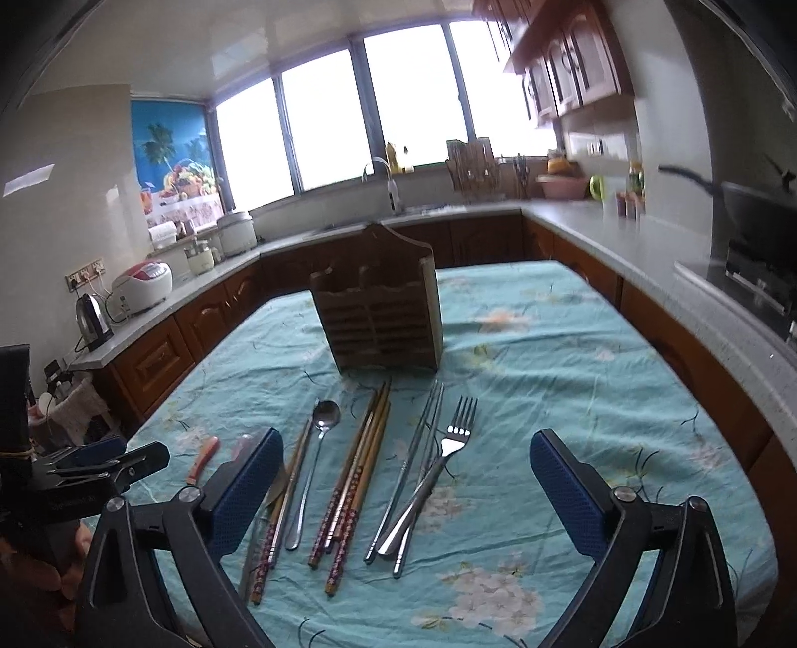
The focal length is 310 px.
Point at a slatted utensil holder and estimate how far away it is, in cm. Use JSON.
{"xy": [377, 304], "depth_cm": 33.5}
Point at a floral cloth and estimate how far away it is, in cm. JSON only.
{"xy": [535, 343], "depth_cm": 36.4}
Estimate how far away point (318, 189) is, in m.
1.830
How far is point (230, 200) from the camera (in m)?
1.897
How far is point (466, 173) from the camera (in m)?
1.491
